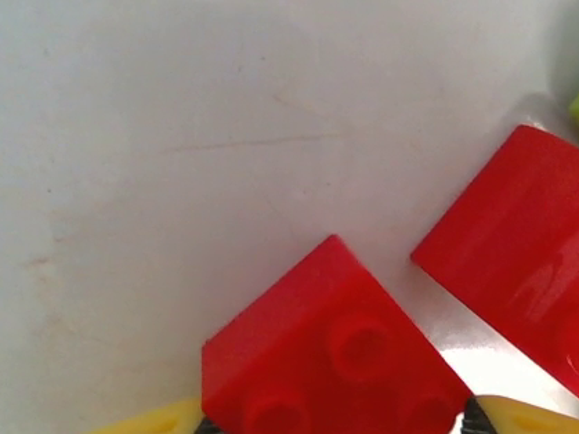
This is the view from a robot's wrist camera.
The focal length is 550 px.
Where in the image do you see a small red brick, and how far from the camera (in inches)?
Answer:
(335,394), 3.2 inches
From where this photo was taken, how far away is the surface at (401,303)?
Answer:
3.9 inches
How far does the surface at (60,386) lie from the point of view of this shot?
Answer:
3.7 inches
